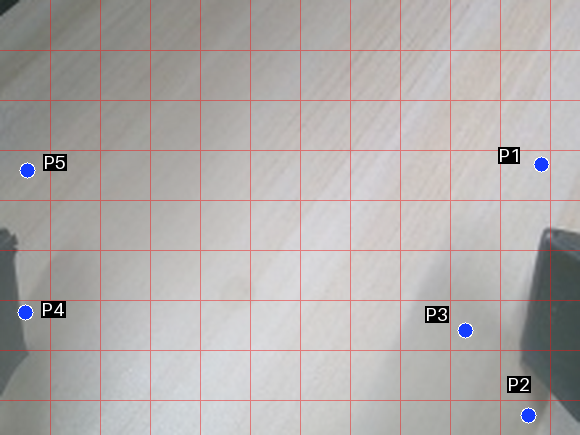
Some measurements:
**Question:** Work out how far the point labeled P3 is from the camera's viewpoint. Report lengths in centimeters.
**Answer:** 10.6 cm

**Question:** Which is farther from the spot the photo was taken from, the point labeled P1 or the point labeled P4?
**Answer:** The point labeled P1

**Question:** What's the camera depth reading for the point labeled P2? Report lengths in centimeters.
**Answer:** 10.0 cm

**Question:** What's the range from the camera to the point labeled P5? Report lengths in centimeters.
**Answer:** 11.0 cm

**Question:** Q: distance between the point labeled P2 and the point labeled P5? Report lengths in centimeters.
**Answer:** 10.2 cm

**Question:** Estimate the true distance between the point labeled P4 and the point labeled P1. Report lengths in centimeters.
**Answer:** 10.6 cm

